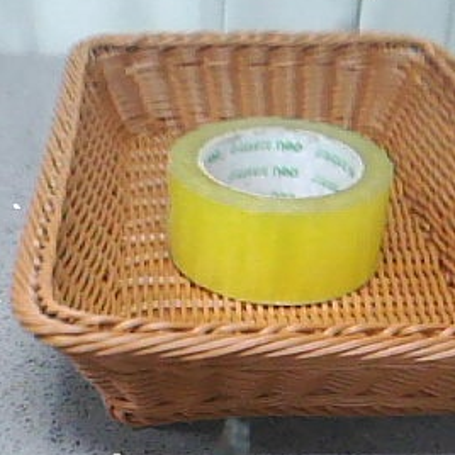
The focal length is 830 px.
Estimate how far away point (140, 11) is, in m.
0.70
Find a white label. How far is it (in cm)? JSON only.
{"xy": [269, 162], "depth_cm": 45.3}
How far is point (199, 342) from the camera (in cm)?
28.3
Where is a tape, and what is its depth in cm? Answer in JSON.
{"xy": [275, 199], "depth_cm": 37.9}
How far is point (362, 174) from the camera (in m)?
0.40
